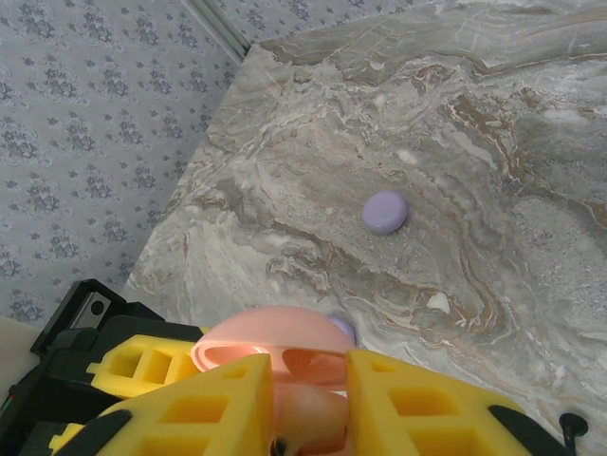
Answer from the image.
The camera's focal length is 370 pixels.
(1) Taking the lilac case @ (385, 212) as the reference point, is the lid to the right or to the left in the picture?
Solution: left
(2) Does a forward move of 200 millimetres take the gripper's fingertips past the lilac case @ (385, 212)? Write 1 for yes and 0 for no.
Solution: 0
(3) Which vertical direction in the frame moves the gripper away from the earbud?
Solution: up
